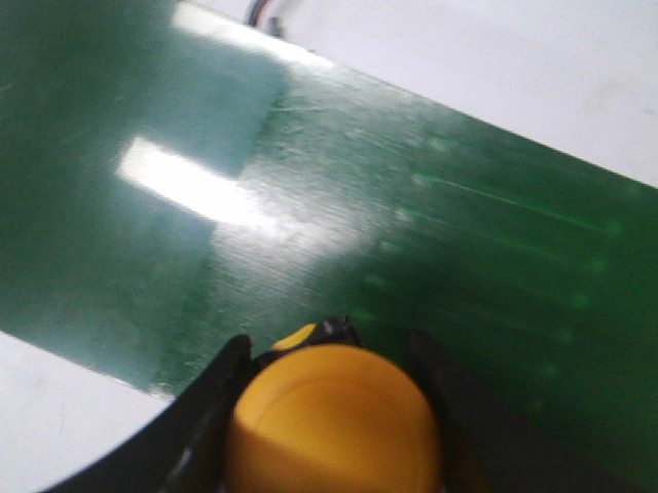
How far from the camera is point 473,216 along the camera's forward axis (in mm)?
198

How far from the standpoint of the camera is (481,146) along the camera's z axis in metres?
0.20

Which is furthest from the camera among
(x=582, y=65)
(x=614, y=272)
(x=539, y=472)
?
(x=582, y=65)

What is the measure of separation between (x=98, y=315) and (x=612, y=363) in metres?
0.20

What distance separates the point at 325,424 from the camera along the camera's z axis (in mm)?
84

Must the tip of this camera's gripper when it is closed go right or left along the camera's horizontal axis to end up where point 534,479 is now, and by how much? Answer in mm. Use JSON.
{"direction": "right", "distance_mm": 22}

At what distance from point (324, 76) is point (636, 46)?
179 mm

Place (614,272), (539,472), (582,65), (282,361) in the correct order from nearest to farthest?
(539,472), (282,361), (614,272), (582,65)

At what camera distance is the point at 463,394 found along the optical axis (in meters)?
0.09

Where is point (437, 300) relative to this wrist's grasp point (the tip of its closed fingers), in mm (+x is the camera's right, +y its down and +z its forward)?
(41, -6, 81)

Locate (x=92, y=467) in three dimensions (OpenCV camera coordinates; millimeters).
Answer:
(-31, 31, 67)

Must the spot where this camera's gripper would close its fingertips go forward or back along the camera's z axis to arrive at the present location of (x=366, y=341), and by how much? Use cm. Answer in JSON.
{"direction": "forward", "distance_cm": 8.2}

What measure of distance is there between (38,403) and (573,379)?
26.4 cm

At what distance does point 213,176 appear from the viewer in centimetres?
20.4

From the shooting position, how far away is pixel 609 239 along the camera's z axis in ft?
0.64

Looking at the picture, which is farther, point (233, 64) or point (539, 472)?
point (233, 64)

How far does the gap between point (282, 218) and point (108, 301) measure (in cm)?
7.7

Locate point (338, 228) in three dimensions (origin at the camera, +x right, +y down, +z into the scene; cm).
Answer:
(0.5, -0.3, 20.1)

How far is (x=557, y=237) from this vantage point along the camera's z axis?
19.6cm

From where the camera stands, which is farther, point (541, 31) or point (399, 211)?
point (541, 31)

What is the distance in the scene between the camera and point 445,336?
0.645ft

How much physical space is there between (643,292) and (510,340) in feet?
0.17

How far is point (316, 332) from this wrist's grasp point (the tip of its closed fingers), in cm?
1.2

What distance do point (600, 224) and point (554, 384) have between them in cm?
6.3

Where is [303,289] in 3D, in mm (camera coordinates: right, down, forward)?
(-9, 22, 201)

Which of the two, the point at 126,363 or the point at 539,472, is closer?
the point at 539,472

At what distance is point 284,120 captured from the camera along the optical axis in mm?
204
